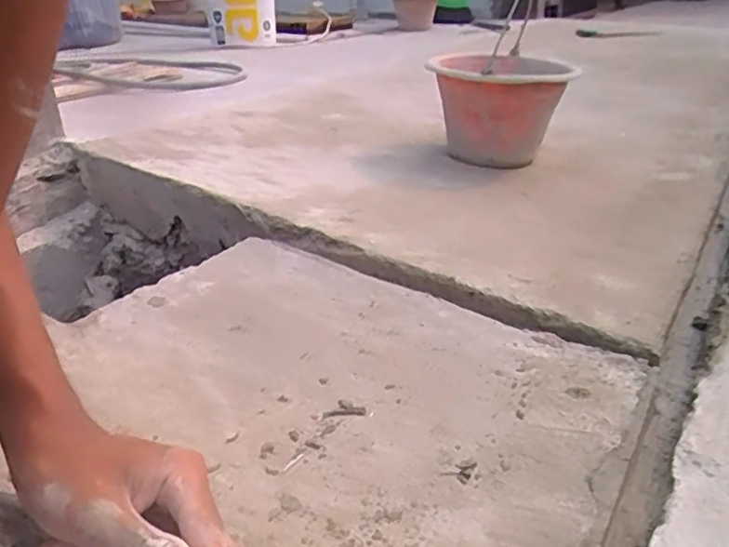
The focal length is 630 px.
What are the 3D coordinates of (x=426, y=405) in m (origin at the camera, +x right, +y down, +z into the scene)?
(0.051, 0.109, 0.524)

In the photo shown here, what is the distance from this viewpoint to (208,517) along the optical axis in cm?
29.8

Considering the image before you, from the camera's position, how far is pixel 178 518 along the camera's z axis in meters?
0.30

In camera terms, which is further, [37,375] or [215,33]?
[215,33]

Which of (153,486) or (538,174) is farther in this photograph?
(538,174)

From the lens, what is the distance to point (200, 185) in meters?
0.94

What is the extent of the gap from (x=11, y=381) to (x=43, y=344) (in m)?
0.03

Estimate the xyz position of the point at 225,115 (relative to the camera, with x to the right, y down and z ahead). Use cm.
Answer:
(-29.7, -33.7, 134.7)

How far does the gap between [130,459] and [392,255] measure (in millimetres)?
498

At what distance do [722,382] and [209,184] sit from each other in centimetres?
70.6

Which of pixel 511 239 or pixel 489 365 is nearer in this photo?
pixel 489 365

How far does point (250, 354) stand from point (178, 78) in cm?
138.9

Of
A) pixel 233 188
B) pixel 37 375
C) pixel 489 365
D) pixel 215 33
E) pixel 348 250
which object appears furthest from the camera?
pixel 215 33

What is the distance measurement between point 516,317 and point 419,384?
173 mm

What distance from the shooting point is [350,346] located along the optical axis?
597 mm

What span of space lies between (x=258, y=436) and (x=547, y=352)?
0.28 m

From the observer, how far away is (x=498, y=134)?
3.294ft

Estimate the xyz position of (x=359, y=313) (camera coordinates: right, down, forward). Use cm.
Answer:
(-0.5, 4.2, 65.2)

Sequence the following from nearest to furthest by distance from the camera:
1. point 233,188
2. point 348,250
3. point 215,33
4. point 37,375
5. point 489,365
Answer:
1. point 37,375
2. point 489,365
3. point 348,250
4. point 233,188
5. point 215,33

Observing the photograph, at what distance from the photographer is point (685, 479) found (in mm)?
469

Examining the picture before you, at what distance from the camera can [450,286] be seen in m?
0.71

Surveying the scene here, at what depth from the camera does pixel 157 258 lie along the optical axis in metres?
1.08

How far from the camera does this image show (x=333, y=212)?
86.7cm
